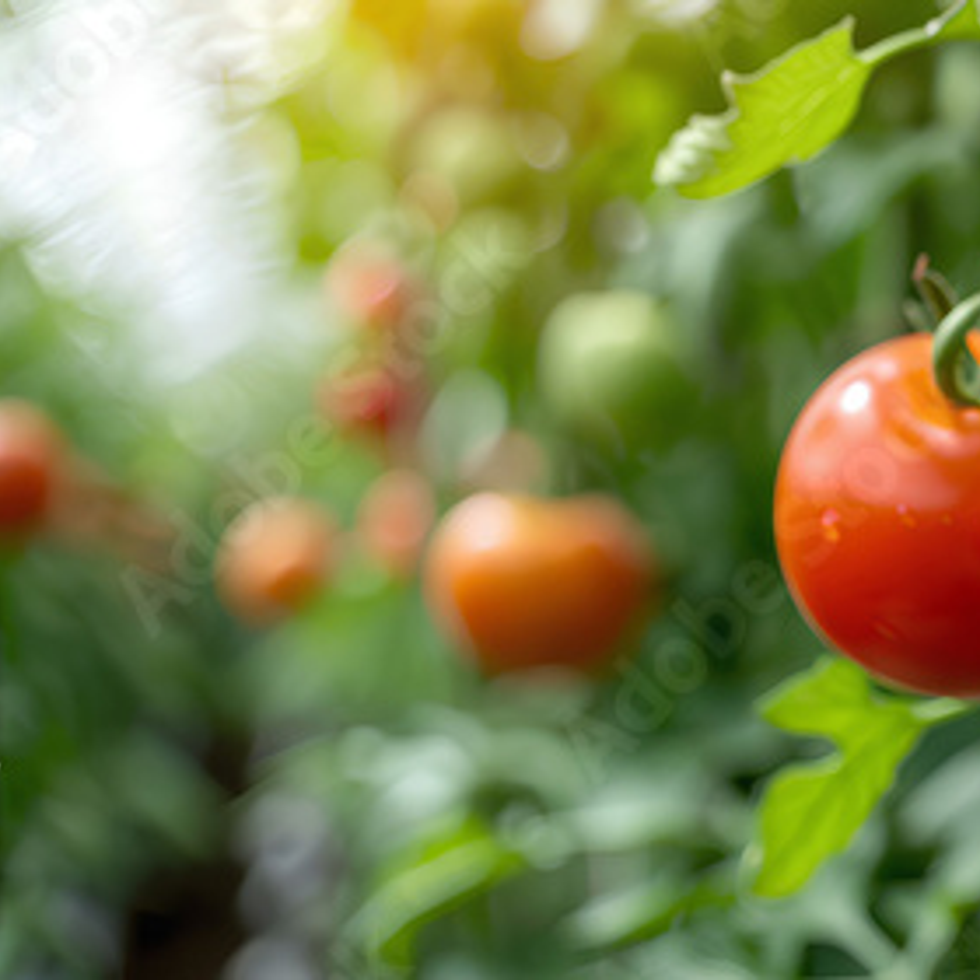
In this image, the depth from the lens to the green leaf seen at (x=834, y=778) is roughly 20.2 inches.
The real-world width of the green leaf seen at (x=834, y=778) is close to 1.3 inches.
